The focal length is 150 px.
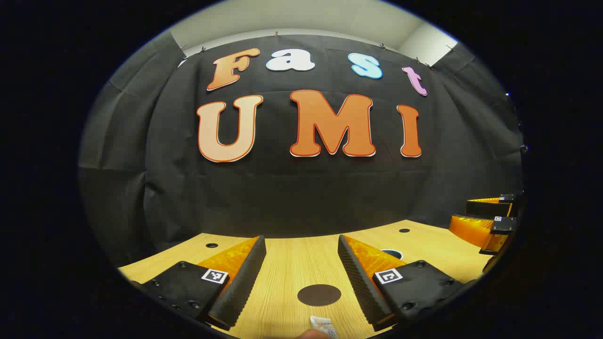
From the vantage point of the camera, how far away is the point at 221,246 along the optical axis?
0.409m

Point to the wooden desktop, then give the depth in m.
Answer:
(287, 263), 0.348 m

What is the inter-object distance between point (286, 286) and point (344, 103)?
63.2cm

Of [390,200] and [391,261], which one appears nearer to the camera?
[391,261]

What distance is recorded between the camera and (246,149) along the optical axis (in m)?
0.448

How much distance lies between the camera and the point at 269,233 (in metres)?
0.517

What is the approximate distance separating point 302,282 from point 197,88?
790 mm

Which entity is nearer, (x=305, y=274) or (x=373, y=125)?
(x=305, y=274)

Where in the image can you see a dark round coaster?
(318, 294)

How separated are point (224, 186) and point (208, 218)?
6.89 inches

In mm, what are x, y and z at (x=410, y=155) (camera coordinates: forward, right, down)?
(522, 468, -87)

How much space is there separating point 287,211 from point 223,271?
1.484 feet

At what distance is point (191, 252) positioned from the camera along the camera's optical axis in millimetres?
326

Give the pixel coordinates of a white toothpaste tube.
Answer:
(323,324)

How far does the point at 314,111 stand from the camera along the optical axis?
45.9 cm

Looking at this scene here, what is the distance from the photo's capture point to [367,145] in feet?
1.627

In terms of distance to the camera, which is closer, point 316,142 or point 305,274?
point 305,274

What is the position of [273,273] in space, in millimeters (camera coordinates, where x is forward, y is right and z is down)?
(296, -70, 287)

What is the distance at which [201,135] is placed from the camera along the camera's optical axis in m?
0.423

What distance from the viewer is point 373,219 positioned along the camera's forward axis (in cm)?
55.7
